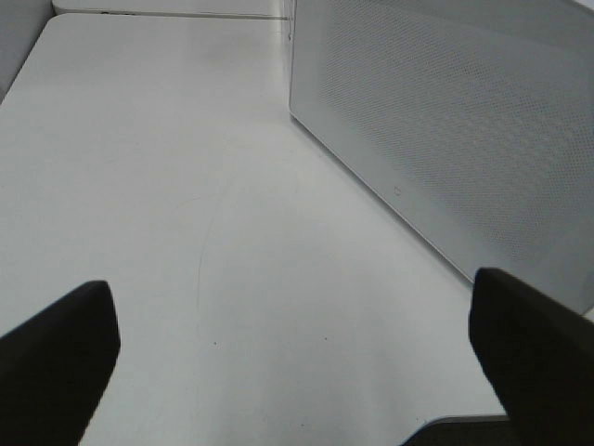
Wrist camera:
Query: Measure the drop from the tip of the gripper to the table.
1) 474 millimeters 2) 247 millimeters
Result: 2
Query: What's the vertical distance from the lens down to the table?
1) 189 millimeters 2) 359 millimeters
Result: 2
